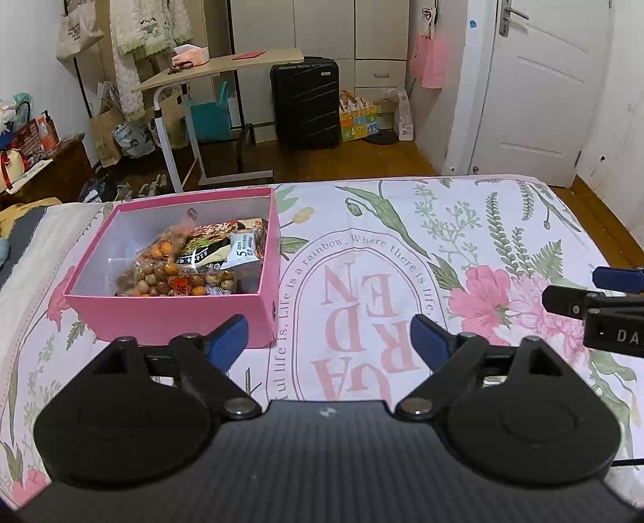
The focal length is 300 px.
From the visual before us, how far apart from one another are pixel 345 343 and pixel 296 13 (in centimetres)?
171.9

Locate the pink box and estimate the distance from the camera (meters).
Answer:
(181, 314), 0.308 meters

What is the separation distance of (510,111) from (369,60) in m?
0.892

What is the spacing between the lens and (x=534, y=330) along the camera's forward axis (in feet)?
1.157

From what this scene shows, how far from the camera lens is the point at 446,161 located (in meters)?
1.422

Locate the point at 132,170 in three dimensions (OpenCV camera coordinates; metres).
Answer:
(-1.196, -0.489, 1.545)

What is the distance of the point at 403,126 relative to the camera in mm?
1768

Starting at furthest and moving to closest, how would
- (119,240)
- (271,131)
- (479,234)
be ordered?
(271,131)
(479,234)
(119,240)

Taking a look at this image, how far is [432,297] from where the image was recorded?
41.1 cm

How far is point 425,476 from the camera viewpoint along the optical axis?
40mm

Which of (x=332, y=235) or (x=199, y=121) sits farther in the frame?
(x=199, y=121)

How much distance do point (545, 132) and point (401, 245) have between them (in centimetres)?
147.5

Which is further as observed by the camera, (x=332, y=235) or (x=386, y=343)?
(x=332, y=235)

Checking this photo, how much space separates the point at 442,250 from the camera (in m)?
0.479

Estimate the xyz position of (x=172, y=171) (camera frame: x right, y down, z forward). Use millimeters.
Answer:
(-579, -294, 1013)

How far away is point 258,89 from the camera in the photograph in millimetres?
1545

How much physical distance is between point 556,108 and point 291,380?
1777 millimetres

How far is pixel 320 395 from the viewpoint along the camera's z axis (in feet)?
1.048
